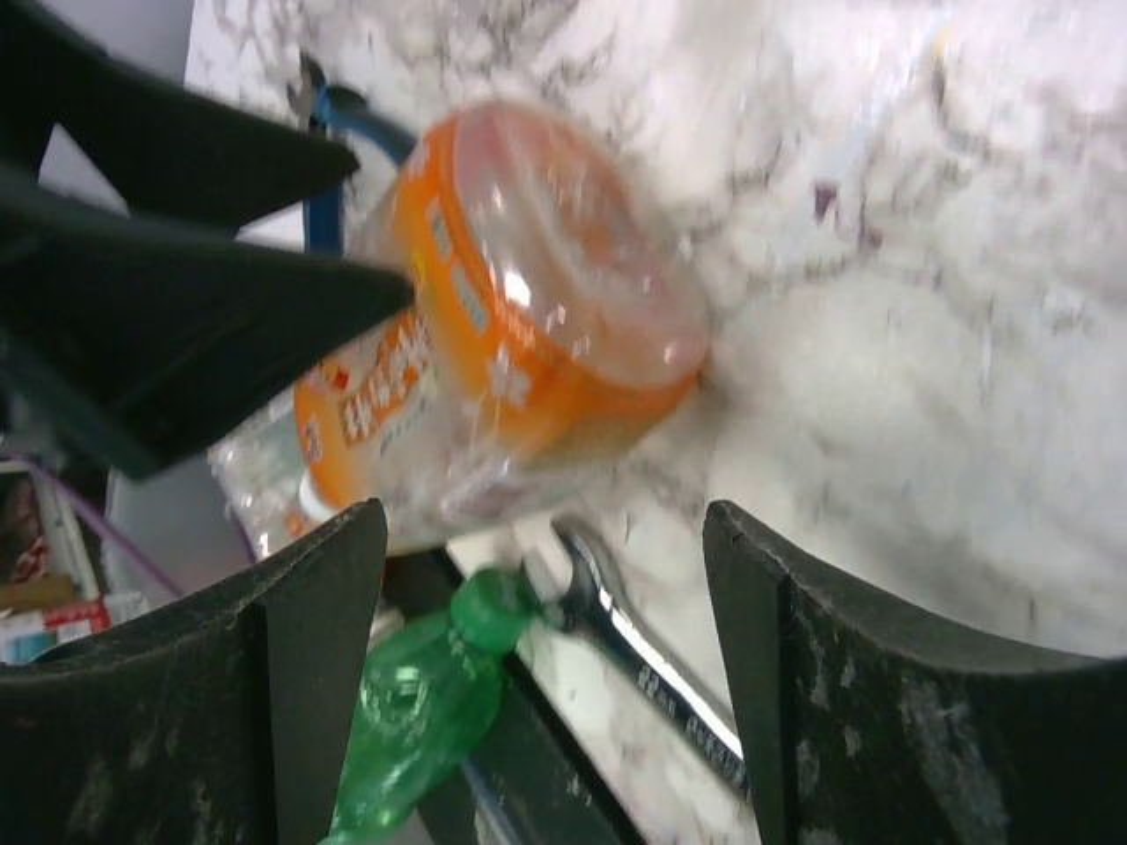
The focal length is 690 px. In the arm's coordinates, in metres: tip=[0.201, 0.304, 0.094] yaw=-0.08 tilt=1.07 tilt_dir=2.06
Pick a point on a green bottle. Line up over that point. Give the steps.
Green bottle: at (432, 682)
Where the gripper would land: (741, 482)
Gap right in the picture ≈ -0.117 m
Gap up in the picture ≈ -0.083 m
Picture right, in the arm's axes = (cos(yaw), sin(yaw)) = (cos(-0.08), sin(-0.08)) = (0.997, -0.080)
Picture up, in the arm's axes = (-sin(yaw), cos(yaw)) = (0.080, 0.997)
Move = gap right * picture right + gap up * picture up = -0.117 * (0.997, -0.080) + (-0.083) * (0.080, 0.997) = (-0.123, -0.073) m
New position = tip + move = (0.201, 0.304) + (-0.123, -0.073) = (0.078, 0.231) m
Distance to move = sqrt((-0.123)^2 + (-0.073)^2) = 0.143 m
Lined up before the move (within 0.02 m)? 0.143 >= 0.02, so no
